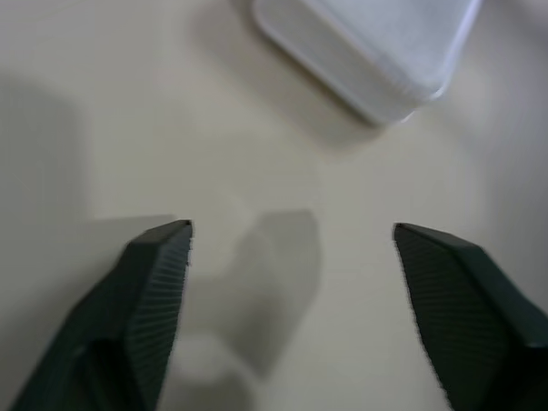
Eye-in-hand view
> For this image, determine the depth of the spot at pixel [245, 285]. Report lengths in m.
approximately 0.111 m
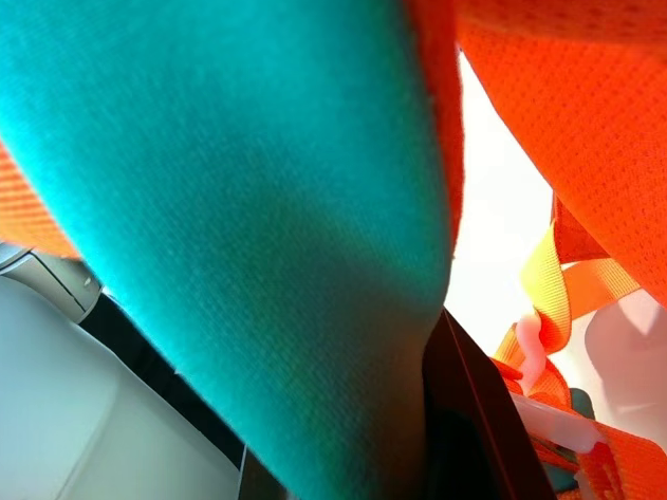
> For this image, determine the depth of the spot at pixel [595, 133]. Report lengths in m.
approximately 0.079 m
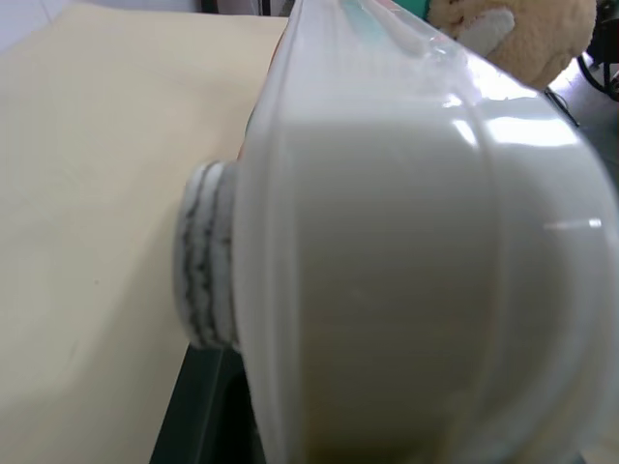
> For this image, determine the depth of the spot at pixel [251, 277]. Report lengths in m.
approximately 0.067 m
